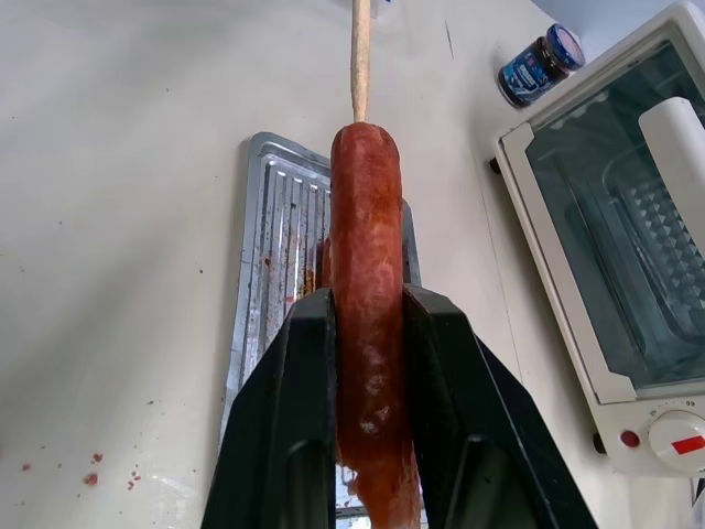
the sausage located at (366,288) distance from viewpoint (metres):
0.09
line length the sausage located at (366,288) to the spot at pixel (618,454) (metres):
0.36
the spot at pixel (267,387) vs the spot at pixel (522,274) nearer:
spot at pixel (267,387)
